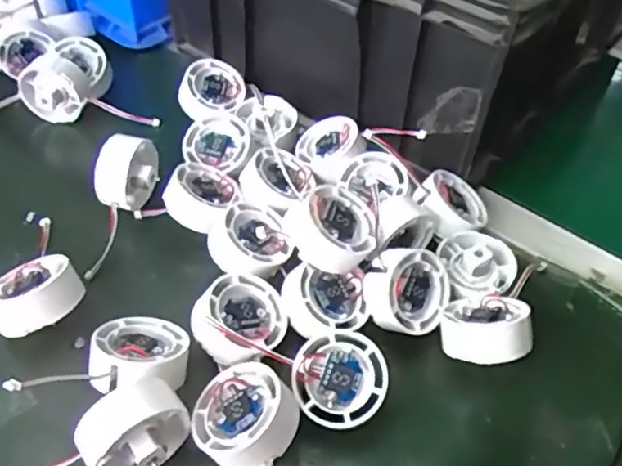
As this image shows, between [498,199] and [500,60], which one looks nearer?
[500,60]

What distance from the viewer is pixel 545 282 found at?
43.9 cm

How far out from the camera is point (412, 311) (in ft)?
1.300

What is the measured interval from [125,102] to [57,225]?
14.5 centimetres

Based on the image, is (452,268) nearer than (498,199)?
Yes

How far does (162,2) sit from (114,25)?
0.054m

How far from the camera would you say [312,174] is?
0.483 metres

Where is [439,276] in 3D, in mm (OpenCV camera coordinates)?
(85, 29, 406)

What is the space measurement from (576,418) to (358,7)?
308 millimetres

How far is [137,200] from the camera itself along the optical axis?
1.574 ft

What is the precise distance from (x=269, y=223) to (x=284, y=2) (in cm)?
19.3

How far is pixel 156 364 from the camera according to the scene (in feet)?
1.148

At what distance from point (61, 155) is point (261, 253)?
0.285 metres

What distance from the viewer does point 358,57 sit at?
0.481 metres

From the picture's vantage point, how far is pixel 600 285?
1.427 ft

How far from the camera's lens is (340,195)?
1.347ft

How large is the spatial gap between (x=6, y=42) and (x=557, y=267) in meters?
0.506

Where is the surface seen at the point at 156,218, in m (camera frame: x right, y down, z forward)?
(-0.120, -0.011, 0.485)

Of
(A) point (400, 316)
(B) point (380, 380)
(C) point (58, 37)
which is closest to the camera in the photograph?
(B) point (380, 380)

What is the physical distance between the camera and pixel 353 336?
36.6cm

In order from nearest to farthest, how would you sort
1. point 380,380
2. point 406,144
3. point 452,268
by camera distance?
1. point 380,380
2. point 452,268
3. point 406,144

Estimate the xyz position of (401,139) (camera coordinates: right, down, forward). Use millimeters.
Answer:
(72, -75, 495)

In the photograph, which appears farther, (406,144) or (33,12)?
(33,12)
